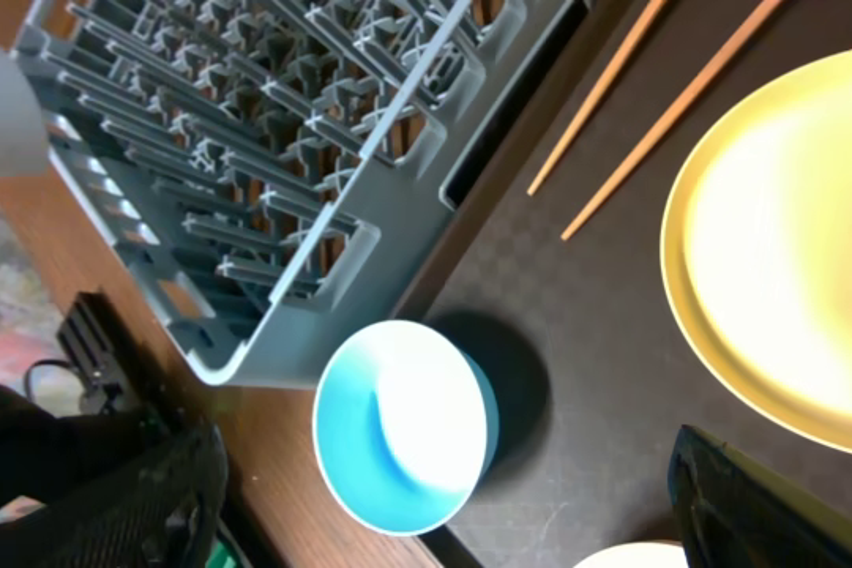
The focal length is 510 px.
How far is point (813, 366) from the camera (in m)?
0.238
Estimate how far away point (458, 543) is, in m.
0.309
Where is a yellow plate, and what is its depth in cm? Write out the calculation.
Position in the image: (808, 220)
Edge pixels: (805, 67), (805, 434)
Apparent size = 434 - 67 = 367 px
Physical size ~ 17.3 cm
Distance = focal length * physical size / apparent size = 510 * 17.3 / 367 = 24.0 cm
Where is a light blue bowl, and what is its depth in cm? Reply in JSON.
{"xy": [404, 418], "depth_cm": 33.9}
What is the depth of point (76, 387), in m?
0.517
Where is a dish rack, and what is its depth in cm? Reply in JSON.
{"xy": [267, 123], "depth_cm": 42.5}
